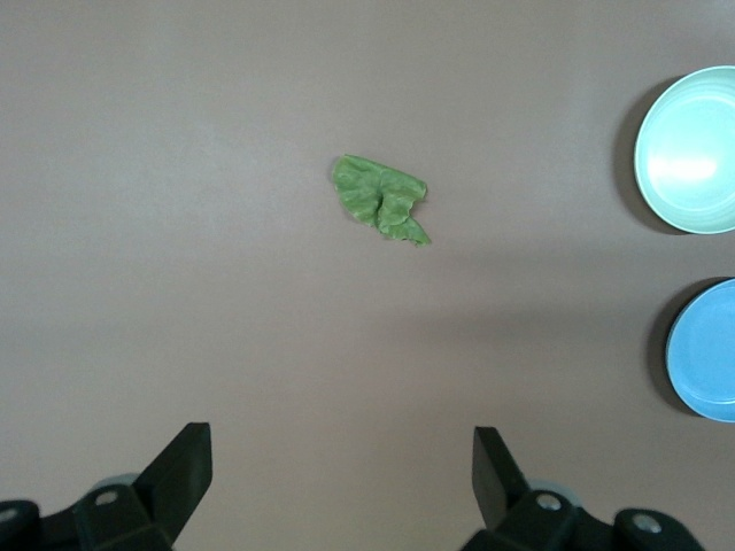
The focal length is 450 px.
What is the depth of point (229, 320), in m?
0.586
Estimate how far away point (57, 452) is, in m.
0.608
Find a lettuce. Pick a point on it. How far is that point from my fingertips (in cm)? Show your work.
Where the fingertips would meet: at (343, 448), depth ≈ 16.4 cm
Lettuce: at (381, 199), depth ≈ 56.1 cm
Ahead = object depth - fingertip depth = 56.1 - 16.4 = 39.7 cm
Right of the fingertips ≈ 2.4 cm
Down from the fingertips ≈ -16.5 cm
Distance = sqrt(ahead^2 + right^2 + down^2) = sqrt(39.7^2 + 2.4^2 + (-16.5)^2) = 43.1 cm
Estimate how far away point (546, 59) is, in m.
0.544
